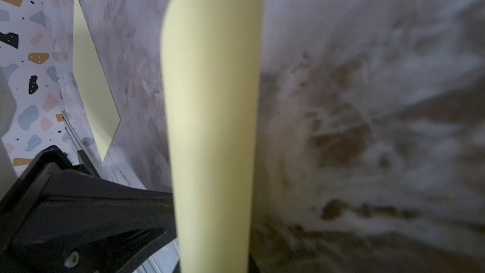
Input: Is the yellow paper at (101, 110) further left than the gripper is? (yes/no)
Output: Yes
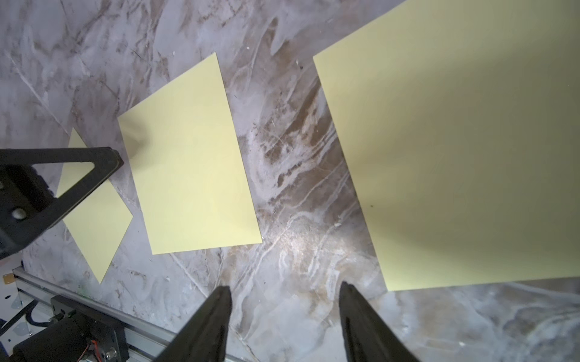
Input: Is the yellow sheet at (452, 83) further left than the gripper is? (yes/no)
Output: No
